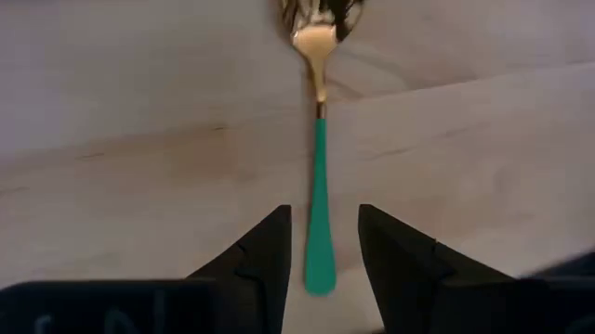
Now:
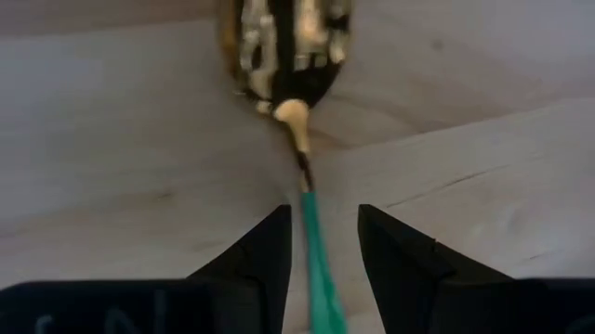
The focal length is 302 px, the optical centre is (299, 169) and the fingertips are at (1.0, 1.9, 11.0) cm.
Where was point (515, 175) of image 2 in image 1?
[492, 135]
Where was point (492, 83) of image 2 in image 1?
[466, 53]
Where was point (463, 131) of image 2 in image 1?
[448, 91]
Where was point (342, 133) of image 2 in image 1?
[353, 83]
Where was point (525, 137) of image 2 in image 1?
[497, 102]
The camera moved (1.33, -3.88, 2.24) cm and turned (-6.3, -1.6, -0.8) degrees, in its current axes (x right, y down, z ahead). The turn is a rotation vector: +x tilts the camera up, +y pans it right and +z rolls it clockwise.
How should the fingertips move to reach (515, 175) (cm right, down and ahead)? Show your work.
In image 1: (492, 135)
Lens distortion: small
Without the rotation = (492, 135) rotated by (6.3, 1.6, 0.8) degrees = (509, 103)
Parallax in y = 103 − 175 = -72 px
Pixels from centre = 103 − 169 = -66 px
Depth = (focal length × move down − pixels from centre × move ahead) / parallax = (302 × (-3.88) − (-66) × 2.24) / (-72) = (-1171.76 − (-147.84)) / (-72) = -1023.92 / (-72) = 14.2 cm
Right of the camera = (x − centre x) × depth / focal length = (515 − 299) × 14.2 / 302 = 10.2 cm
Down from the camera = (y − centre y) × depth / focal length = (175 − 169) × 14.2 / 302 = 0.3 cm
Offset = (right, down, depth) − fingertips = (10.2, 0.3, 14.2) − (1.0, 1.9, 11.0) = (9.2, -1.6, 3.2) cm
If I closed now, would that point be between the fingertips? no
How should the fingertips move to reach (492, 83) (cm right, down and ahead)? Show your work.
In image 1: (466, 53)
Lens distortion: small
Without the rotation = (466, 53) rotated by (6.3, 1.6, 0.8) degrees = (488, 13)
Parallax in y = 13 − 83 = -70 px
Pixels from centre = 13 − 169 = -156 px
Depth = (focal length × move down − pixels from centre × move ahead) / parallax = (302 × (-3.88) − (-156) × 2.24) / (-70) = (-1171.76 − (-349.44)) / (-70) = -822.32 / (-70) = 11.7 cm
Right of the camera = (x − centre x) × depth / focal length = (492 − 299) × 11.7 / 302 = 7.5 cm
Down from the camera = (y − centre y) × depth / focal length = (83 − 169) × 11.7 / 302 = -3.3 cm
Offset = (right, down, depth) − fingertips = (7.5, -3.3, 11.7) − (1.0, 1.9, 11.0) = (6.5, -5.2, 0.7) cm
If I closed now, would that point be between the fingertips? no
